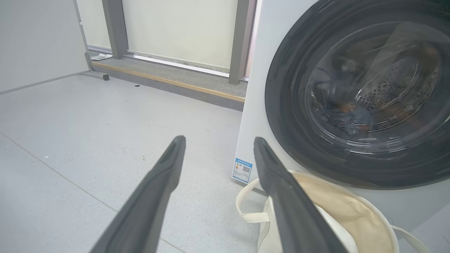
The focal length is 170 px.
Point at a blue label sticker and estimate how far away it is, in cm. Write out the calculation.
Pixel: (242, 170)
Edges: (233, 168), (250, 173)
Size in the image = √((250 − 233)² + (173 − 168)²) = 18 px
Actual size ≈ 6.1 cm
Depth = focal length × actual size / size in the image = 170 × 6.1 / 18 = 57.6 cm
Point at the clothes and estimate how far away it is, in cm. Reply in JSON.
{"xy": [346, 117], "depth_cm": 46.8}
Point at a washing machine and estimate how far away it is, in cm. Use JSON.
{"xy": [258, 87], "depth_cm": 45.2}
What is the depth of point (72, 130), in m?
0.777
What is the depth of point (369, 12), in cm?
30.9
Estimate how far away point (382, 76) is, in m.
0.372
